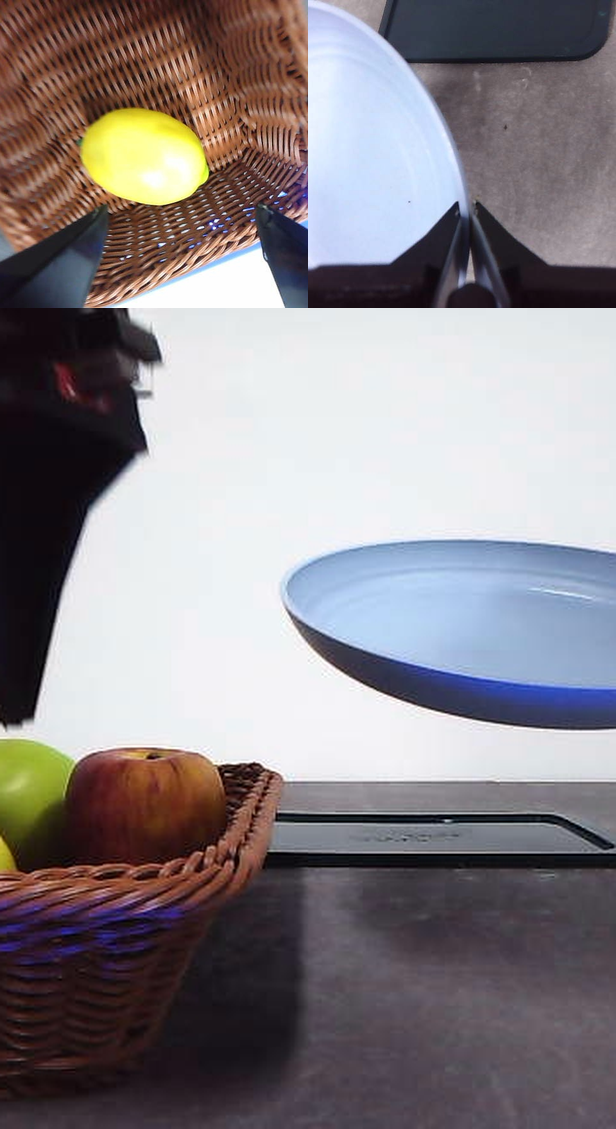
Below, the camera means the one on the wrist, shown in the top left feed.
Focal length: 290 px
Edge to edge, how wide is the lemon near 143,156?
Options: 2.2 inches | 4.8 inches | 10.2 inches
2.2 inches
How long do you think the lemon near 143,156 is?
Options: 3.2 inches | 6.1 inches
3.2 inches
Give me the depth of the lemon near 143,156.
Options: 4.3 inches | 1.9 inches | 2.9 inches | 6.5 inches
6.5 inches
